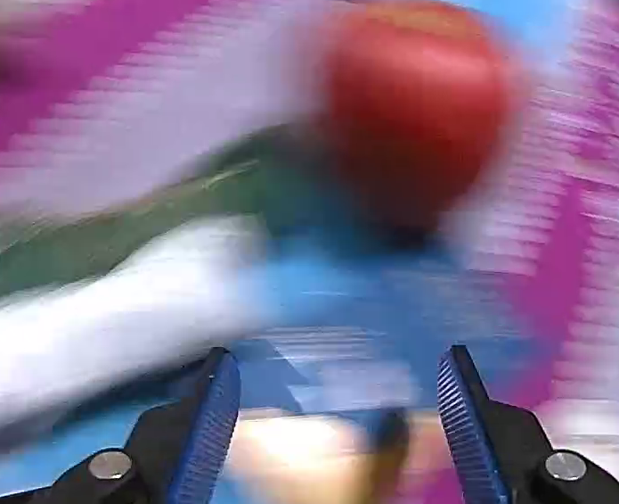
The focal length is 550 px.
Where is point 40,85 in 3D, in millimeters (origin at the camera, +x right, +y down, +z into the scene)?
(-100, -60, 178)

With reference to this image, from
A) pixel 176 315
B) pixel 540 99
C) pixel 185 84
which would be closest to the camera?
pixel 176 315

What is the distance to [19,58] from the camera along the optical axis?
0.181 meters

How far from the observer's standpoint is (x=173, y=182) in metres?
0.175

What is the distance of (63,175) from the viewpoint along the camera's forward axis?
0.539ft

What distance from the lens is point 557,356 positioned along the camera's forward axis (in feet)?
0.608

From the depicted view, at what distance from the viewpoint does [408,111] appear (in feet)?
0.486

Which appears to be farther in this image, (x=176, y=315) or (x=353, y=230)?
(x=353, y=230)

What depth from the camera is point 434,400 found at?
163 mm

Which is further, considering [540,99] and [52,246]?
[540,99]

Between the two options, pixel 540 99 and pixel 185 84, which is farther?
pixel 540 99

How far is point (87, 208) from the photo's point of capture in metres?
0.161

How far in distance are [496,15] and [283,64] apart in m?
0.163

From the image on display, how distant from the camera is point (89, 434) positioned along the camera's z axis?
0.427 ft

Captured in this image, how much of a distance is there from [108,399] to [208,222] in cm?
6.4

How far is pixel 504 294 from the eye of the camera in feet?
0.630

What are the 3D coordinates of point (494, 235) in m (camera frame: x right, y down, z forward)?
(0.072, -0.006, 0.206)

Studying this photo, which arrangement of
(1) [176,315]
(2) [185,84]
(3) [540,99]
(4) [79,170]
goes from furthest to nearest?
(3) [540,99] > (2) [185,84] > (4) [79,170] > (1) [176,315]

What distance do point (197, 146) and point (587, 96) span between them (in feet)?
0.763

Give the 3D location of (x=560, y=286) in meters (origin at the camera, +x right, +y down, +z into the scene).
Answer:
(0.100, 0.015, 0.202)

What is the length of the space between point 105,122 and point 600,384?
0.205 metres

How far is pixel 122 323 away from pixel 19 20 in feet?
0.471

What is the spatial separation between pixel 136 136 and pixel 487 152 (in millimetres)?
116
